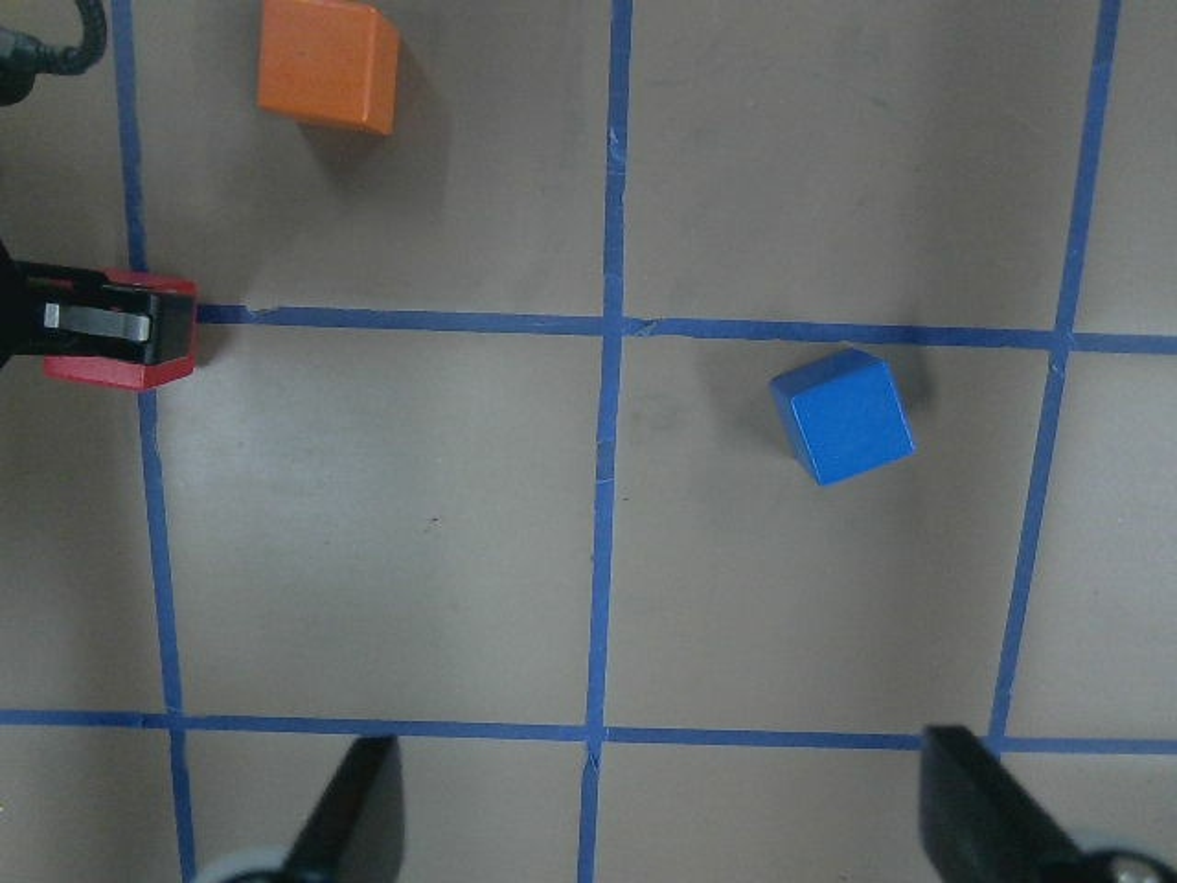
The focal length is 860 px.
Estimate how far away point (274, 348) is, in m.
0.45
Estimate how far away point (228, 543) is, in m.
0.47
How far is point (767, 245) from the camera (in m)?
0.44
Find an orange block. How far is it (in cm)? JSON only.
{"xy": [328, 50], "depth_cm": 37.1}
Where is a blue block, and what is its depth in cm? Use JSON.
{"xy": [839, 405], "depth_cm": 40.7}
